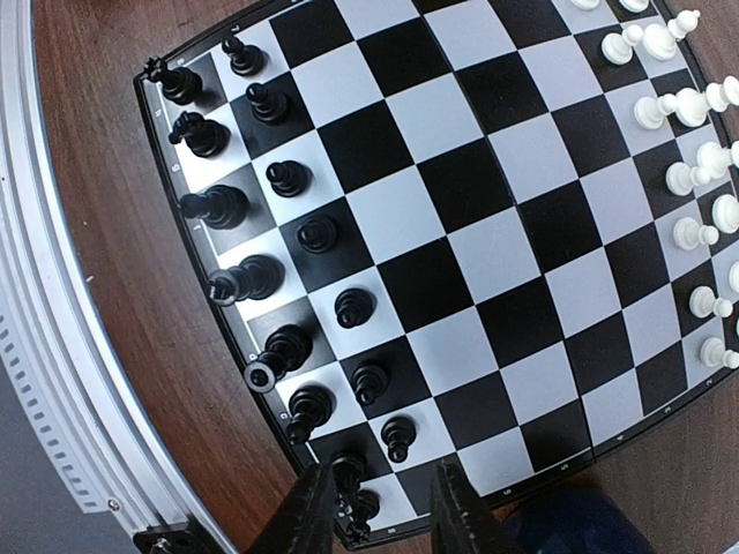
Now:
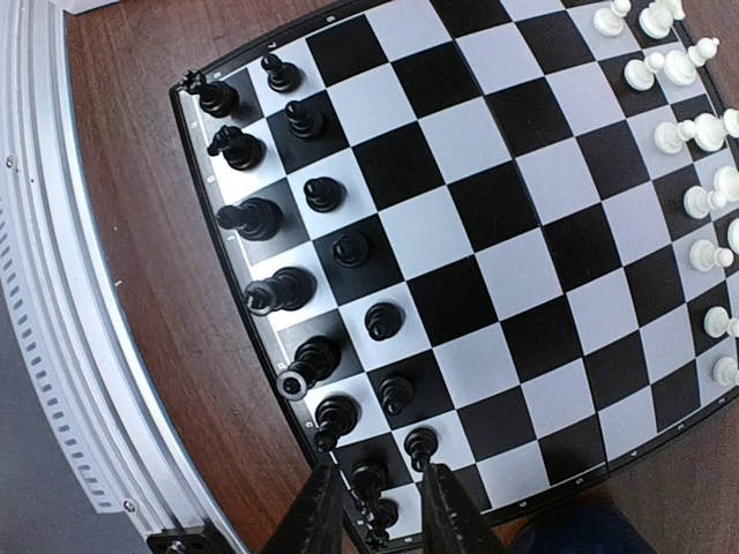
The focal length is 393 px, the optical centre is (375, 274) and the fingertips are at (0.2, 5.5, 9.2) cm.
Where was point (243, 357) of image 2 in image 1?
[215, 349]
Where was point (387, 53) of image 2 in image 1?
[352, 32]
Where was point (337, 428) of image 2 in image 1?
[311, 420]
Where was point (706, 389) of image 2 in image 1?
[692, 370]
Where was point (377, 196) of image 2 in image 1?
[343, 179]
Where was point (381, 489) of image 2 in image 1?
[360, 481]
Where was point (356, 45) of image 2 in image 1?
[320, 24]
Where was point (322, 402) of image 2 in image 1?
[295, 392]
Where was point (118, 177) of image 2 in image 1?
[86, 170]
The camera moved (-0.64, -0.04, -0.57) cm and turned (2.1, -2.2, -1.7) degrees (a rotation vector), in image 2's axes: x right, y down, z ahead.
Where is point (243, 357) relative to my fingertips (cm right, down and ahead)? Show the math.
Same point in image 1: (215, 349)
Lens distortion: too large to triangulate
Estimated depth ~ 19.5 cm
Right of the camera ~ -6.9 cm
Down from the camera ~ 4.3 cm
From the fingertips = (right, down, depth) - fingertips = (-6.9, 4.3, 19.5) - (0.2, 5.5, 9.2) = (-7.1, -1.2, 10.3) cm
Between the fingers? no
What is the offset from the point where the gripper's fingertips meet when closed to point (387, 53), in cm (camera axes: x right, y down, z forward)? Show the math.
Same point in image 1: (352, 32)
Lens distortion: too large to triangulate
Estimated depth ~ 16.0 cm
Right of the camera ~ 0.5 cm
Down from the camera ~ -10.1 cm
From the fingertips = (right, down, depth) - fingertips = (0.5, -10.1, 16.0) - (0.2, 5.5, 9.2) = (0.3, -15.6, 6.8) cm
Between the fingers? no
